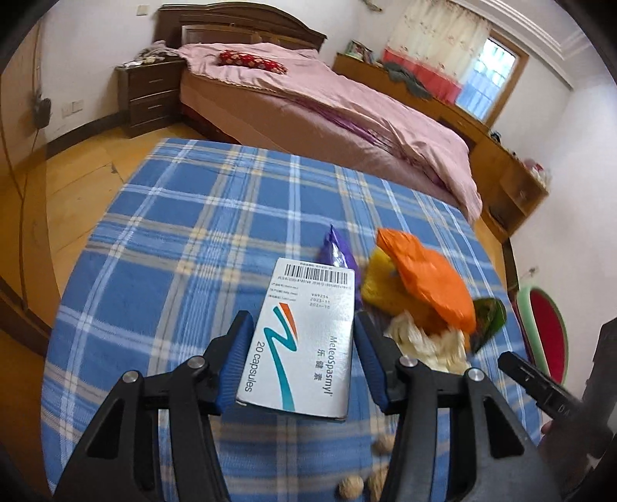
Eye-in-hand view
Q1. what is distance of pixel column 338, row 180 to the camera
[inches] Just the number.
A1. 12.5

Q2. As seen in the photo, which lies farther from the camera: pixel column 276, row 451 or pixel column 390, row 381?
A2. pixel column 276, row 451

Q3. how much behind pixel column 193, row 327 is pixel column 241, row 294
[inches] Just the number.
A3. 1.1

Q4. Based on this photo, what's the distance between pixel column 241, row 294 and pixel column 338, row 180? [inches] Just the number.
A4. 8.6

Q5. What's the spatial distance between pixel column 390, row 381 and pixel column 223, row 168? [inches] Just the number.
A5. 10.9

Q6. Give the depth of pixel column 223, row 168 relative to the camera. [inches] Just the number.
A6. 10.4

